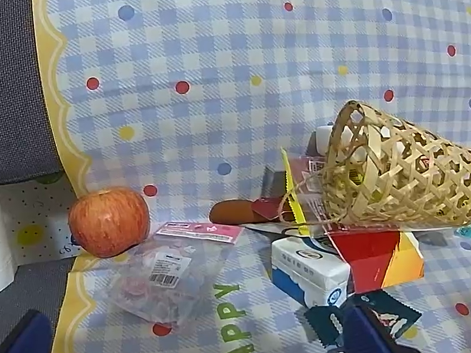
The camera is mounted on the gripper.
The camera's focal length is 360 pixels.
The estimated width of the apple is 8.1 cm.
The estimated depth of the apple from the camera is 34.0 cm.
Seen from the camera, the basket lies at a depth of 21.9 cm.
